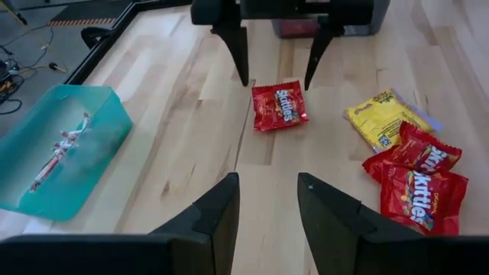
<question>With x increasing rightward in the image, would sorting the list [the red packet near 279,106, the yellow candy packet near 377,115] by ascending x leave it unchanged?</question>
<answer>yes</answer>
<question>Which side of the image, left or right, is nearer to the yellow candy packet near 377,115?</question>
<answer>right</answer>
